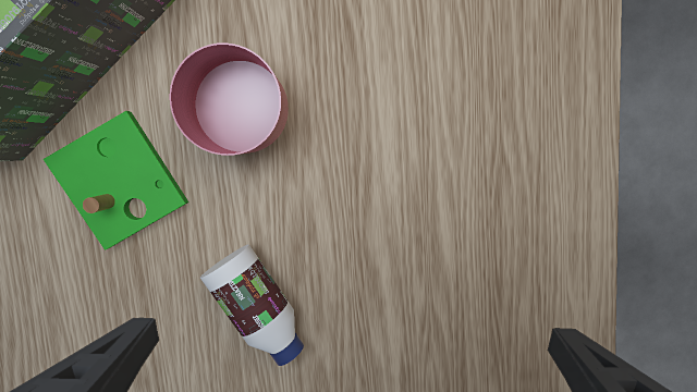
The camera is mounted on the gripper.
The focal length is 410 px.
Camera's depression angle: 82°
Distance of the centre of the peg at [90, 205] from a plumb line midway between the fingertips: 21 centimeters
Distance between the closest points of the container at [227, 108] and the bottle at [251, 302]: 8 centimeters
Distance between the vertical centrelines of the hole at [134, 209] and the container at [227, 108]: 14 centimeters
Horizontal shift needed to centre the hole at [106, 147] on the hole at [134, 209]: 6 centimeters
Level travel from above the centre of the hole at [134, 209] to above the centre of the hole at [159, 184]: 3 centimeters
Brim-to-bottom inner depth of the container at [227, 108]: 6 centimeters
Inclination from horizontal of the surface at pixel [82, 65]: 90°
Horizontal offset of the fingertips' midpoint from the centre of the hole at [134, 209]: 19 centimeters
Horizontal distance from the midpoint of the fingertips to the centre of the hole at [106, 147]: 21 centimeters
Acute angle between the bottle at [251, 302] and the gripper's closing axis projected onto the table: 57°
